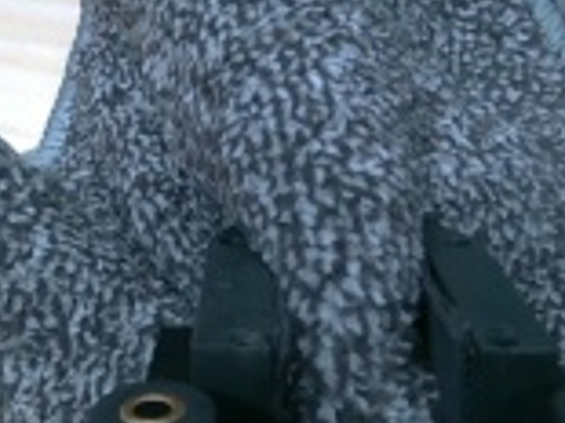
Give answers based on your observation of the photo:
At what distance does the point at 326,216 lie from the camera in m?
0.092

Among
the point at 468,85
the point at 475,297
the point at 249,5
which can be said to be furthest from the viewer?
the point at 468,85

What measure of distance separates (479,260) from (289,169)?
0.025 metres

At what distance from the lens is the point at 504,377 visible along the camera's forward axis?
2.97 inches

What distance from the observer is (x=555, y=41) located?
0.141 m

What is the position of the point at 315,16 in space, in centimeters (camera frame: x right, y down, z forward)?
(0.4, -2.5, 10.4)

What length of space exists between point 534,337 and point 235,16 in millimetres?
57

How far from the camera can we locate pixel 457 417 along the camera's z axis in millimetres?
79

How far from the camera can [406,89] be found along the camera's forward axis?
112mm

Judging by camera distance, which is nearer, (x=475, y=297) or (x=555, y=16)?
(x=475, y=297)

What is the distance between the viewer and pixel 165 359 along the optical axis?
0.087m

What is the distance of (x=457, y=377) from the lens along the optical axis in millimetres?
79

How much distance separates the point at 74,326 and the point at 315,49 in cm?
4.8

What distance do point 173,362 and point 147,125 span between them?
5.3 cm

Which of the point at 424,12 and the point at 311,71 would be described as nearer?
the point at 311,71

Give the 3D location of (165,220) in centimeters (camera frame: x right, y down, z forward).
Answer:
(-1.7, 0.1, 11.6)

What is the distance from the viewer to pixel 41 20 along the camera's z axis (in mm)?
229

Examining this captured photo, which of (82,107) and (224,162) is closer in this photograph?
(224,162)

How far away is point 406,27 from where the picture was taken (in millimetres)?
126

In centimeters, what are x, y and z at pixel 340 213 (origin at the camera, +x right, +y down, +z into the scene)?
(0.7, 0.0, 9.2)

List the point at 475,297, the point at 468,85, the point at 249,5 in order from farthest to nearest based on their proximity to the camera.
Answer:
the point at 468,85 → the point at 249,5 → the point at 475,297
